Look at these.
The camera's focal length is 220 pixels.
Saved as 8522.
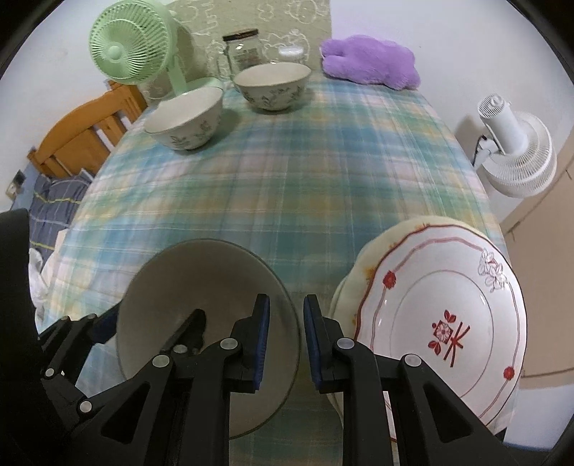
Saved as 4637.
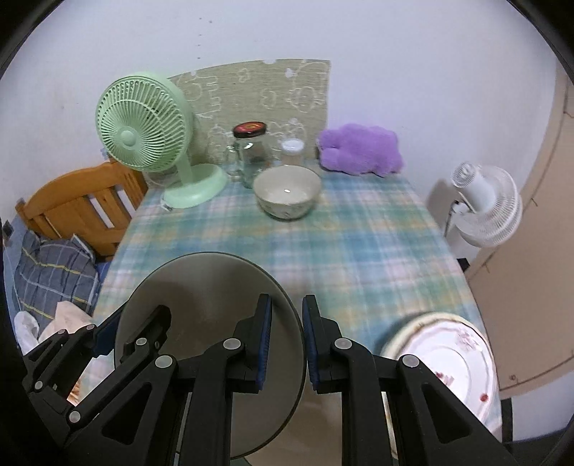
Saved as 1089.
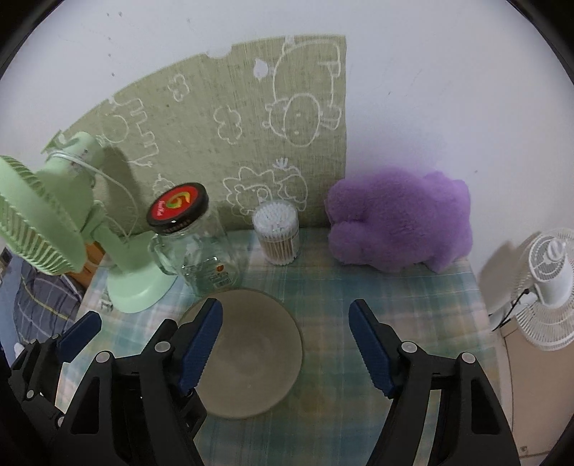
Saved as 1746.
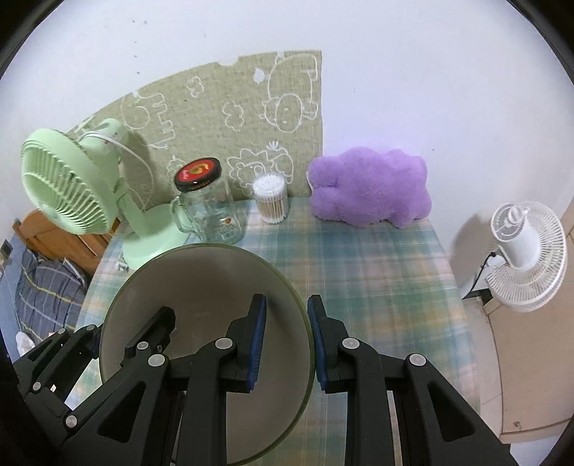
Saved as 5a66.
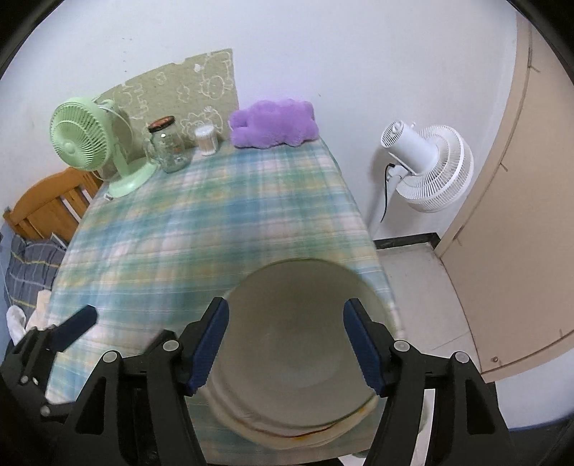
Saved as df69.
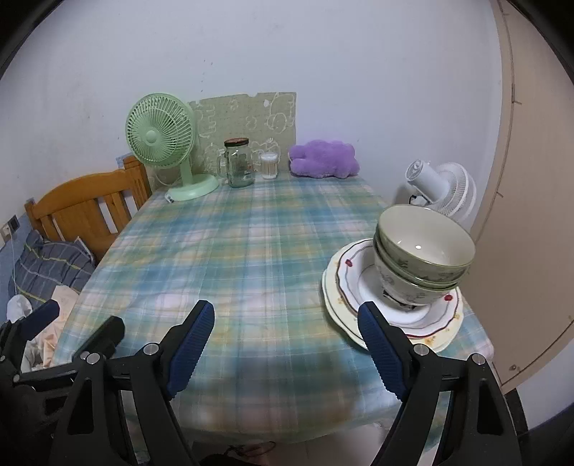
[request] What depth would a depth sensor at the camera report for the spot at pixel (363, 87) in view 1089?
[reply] The spot at pixel (363, 87) in view 1089 appears at a camera distance of 19.4cm.
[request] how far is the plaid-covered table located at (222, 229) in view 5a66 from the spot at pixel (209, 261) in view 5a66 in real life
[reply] distance from the spot at pixel (209, 261) in view 5a66 to the plaid-covered table located at (222, 229) in view 5a66 is roughly 6.5cm
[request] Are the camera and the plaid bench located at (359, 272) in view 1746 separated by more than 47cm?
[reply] no
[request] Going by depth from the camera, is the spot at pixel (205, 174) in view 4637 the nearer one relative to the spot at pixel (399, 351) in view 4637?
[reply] no
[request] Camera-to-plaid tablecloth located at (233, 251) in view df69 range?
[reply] The picture puts the plaid tablecloth located at (233, 251) in view df69 at a depth of 39.7cm.
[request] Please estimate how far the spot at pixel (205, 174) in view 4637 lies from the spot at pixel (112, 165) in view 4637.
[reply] A straight line from the spot at pixel (205, 174) in view 4637 to the spot at pixel (112, 165) in view 4637 would be 32.5cm long.
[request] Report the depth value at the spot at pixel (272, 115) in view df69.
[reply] The distance from the camera to the spot at pixel (272, 115) in view df69 comes out to 63.2cm.
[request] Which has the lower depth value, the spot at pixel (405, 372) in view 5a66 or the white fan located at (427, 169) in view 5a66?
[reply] Of the spot at pixel (405, 372) in view 5a66 and the white fan located at (427, 169) in view 5a66, the lower depth value goes to the spot at pixel (405, 372) in view 5a66.
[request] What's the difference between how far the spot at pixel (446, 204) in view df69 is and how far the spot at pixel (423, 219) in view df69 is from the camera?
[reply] The difference in camera distance, the spot at pixel (446, 204) in view df69 minus the spot at pixel (423, 219) in view df69, is 35.1cm.
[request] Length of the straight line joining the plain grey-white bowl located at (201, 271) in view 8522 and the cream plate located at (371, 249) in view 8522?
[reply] Going straight from the plain grey-white bowl located at (201, 271) in view 8522 to the cream plate located at (371, 249) in view 8522 covers 12.4cm.
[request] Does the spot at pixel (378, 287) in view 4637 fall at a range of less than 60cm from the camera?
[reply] yes
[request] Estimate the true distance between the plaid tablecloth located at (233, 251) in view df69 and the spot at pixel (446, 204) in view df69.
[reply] Between the plaid tablecloth located at (233, 251) in view df69 and the spot at pixel (446, 204) in view df69, the distance is 69.7cm.
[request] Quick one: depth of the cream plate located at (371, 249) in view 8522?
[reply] The camera sees the cream plate located at (371, 249) in view 8522 at a depth of 15.7cm.
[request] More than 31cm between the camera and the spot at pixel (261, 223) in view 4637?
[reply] yes
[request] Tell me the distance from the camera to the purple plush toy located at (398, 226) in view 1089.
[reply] The purple plush toy located at (398, 226) in view 1089 lies at roughly 23.9cm from the camera.
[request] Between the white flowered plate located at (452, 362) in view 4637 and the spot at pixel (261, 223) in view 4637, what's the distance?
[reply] Straight-line distance, the white flowered plate located at (452, 362) in view 4637 to the spot at pixel (261, 223) in view 4637: 40.3cm.
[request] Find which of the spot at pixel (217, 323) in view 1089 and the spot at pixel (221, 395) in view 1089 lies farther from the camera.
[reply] Of the spot at pixel (217, 323) in view 1089 and the spot at pixel (221, 395) in view 1089, the one sitting further away is the spot at pixel (221, 395) in view 1089.
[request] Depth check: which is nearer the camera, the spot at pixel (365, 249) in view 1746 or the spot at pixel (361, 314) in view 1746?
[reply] Looking at the spot at pixel (365, 249) in view 1746 and the spot at pixel (361, 314) in view 1746, the camera sits closer to the spot at pixel (361, 314) in view 1746.
